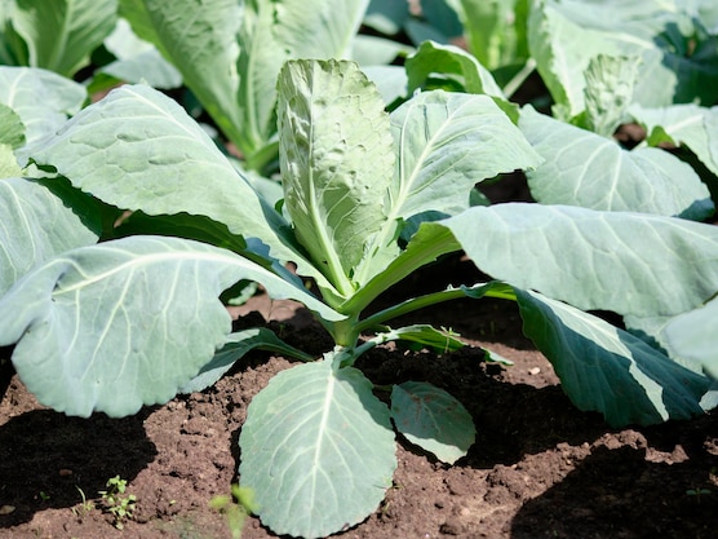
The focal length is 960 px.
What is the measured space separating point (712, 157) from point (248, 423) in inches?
81.5

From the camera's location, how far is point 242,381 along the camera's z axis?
110 inches

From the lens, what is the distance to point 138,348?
2.29 metres

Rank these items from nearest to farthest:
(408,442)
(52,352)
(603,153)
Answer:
(52,352) < (408,442) < (603,153)

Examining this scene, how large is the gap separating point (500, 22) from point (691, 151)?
1324 mm

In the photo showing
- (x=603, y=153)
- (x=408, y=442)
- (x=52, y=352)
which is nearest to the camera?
(x=52, y=352)

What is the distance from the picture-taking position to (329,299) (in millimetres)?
2822

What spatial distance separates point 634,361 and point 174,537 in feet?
4.43

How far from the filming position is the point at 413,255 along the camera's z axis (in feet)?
8.52

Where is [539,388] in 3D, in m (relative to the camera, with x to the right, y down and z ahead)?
(0.54, 0.36, 2.89)

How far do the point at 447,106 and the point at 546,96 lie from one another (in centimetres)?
232

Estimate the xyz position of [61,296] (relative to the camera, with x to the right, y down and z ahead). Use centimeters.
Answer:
(-72, 7, 230)

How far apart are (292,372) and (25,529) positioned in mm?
775

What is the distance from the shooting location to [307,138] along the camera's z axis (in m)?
2.61

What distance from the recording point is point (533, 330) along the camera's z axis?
8.70ft

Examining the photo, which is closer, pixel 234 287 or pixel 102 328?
pixel 102 328

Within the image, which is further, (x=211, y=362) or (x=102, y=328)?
(x=211, y=362)

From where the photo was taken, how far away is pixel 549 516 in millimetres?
2345

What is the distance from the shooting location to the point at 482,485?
2.51 metres

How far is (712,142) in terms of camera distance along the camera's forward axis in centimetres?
353

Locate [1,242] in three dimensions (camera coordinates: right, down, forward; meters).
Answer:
(-0.99, -0.08, 2.64)

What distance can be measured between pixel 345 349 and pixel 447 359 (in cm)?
36
